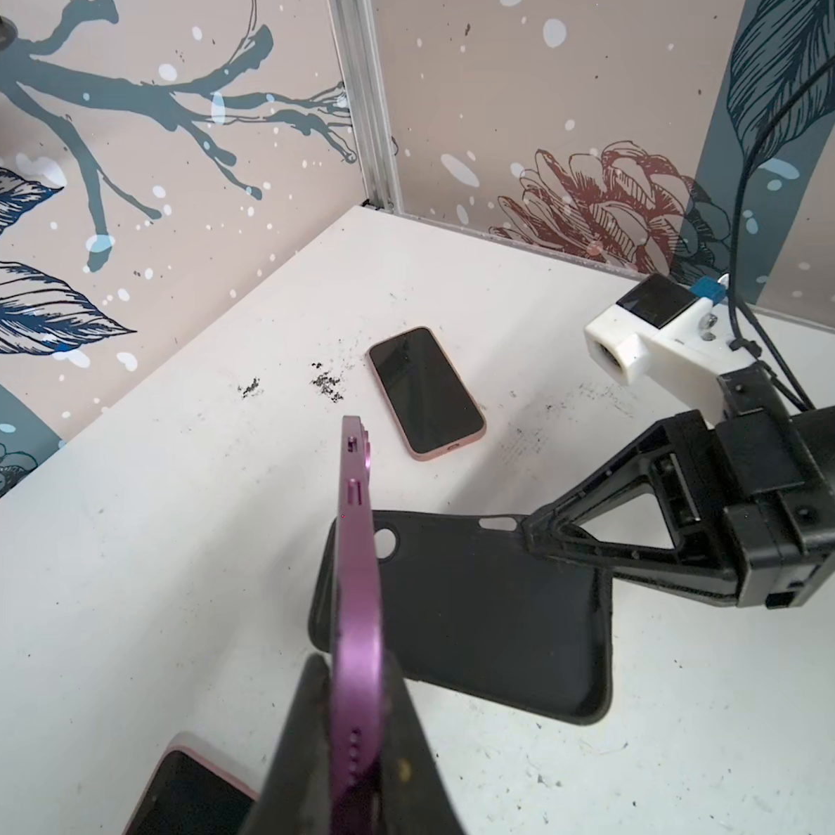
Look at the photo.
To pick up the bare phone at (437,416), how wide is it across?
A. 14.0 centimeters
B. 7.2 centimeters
B
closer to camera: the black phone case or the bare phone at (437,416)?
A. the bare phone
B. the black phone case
B
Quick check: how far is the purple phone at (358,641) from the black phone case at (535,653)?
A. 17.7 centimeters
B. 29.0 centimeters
A
